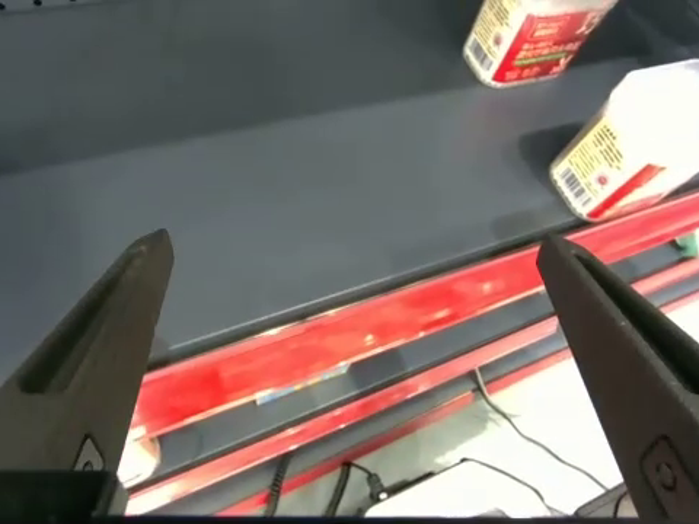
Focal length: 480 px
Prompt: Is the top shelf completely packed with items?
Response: No, it's mostly empty

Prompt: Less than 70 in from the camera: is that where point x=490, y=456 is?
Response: yes

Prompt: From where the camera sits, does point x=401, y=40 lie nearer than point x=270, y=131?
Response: no

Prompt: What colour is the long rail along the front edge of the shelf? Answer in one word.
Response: Red

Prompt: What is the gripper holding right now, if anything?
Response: Nothing, it's empty

